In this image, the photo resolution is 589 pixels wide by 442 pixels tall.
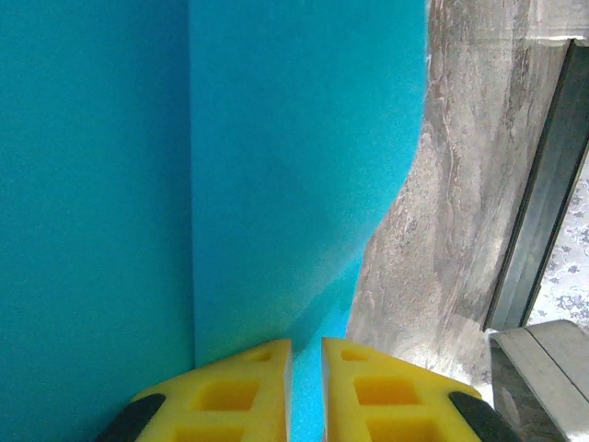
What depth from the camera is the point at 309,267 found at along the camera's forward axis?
9.2 cm

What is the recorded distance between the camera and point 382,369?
0.071 meters

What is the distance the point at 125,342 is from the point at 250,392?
0.086 ft

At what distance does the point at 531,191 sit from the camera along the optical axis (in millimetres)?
401

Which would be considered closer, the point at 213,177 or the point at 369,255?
the point at 213,177

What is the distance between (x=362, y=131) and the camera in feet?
0.314

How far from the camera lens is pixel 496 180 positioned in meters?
0.263

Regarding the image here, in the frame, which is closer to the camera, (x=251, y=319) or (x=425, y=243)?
(x=251, y=319)

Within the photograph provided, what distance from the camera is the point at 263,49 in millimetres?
66

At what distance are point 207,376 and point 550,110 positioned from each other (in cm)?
43.2

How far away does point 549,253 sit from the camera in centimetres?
40.8

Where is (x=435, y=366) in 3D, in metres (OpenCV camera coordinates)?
(0.111, 0.117, 0.291)

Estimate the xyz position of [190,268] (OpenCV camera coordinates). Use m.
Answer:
(-0.019, 0.008, 0.064)

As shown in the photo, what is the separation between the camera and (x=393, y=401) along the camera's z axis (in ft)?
0.228

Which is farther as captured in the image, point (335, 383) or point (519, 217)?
point (519, 217)

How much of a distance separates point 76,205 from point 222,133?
2.6cm

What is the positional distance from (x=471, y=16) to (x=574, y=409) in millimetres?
131
